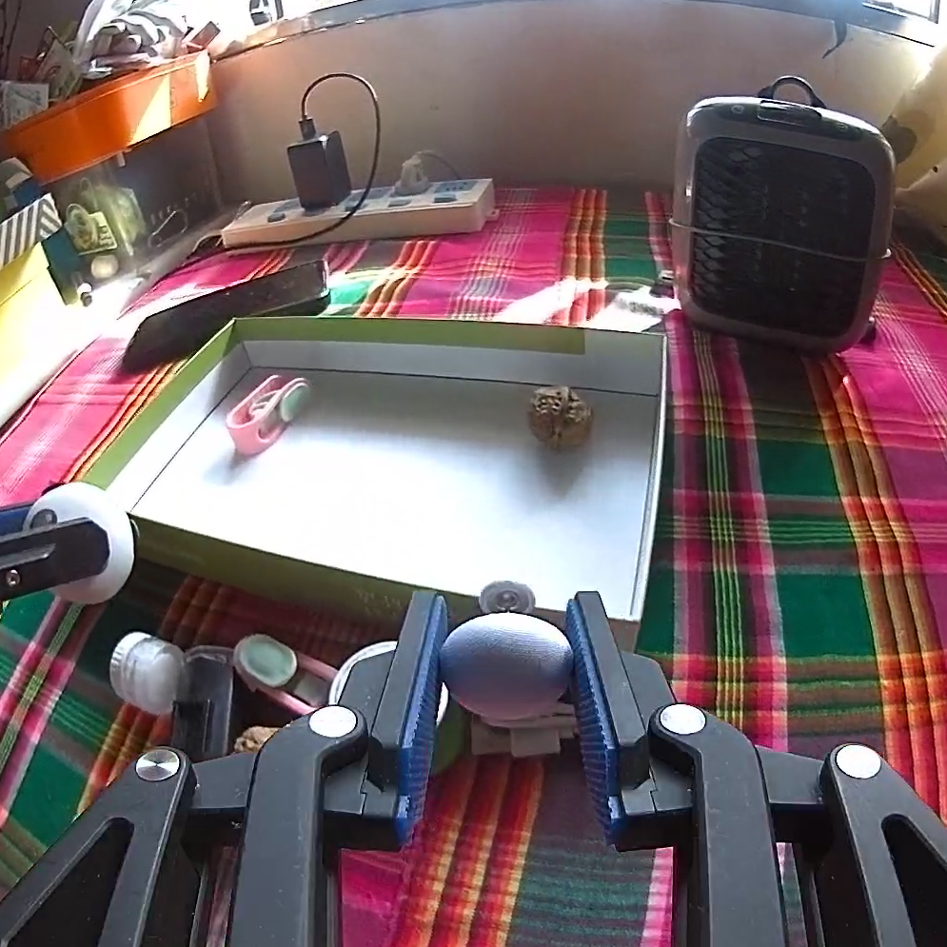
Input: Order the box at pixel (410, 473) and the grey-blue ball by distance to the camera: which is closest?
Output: grey-blue ball
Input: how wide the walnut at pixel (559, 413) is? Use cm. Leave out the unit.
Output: 2.6
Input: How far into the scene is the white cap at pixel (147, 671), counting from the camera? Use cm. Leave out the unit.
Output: 16.4
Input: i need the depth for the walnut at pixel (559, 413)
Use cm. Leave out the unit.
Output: 23.7
